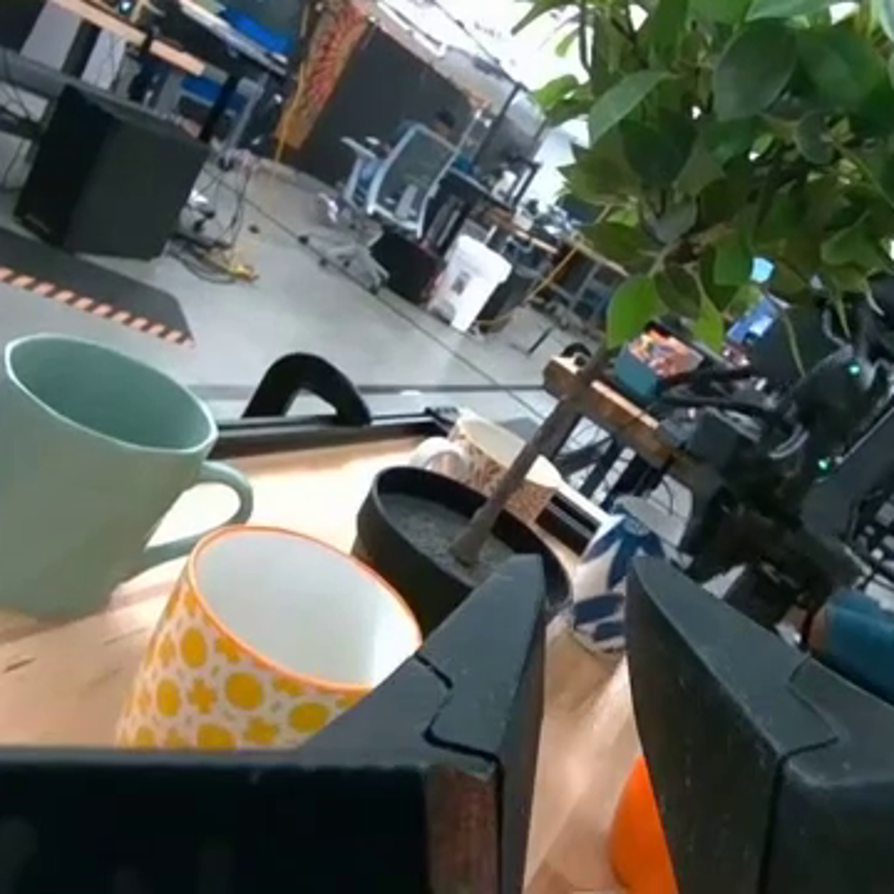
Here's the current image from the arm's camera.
Prompt: Pushing the teal green mug @ (36, 557) over toward the yellow-dotted mug @ (284, 632): right or left, camera view?
Response: right

Prompt: Would a gripper nudging the teal green mug @ (36, 557) straight to the image's closest side edge push it right or left?
Response: left

Prompt: Cutting the print down the middle and keeping only the right piece, would you still have most of the yellow-dotted mug @ (284, 632)?
Response: no

